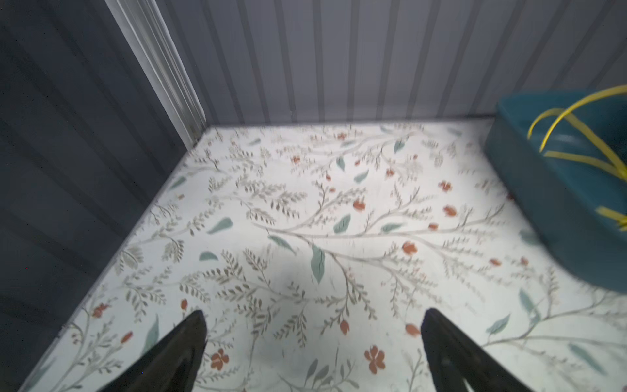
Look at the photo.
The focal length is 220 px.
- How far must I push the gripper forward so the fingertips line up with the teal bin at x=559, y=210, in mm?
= 111
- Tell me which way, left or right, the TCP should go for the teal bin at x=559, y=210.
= right
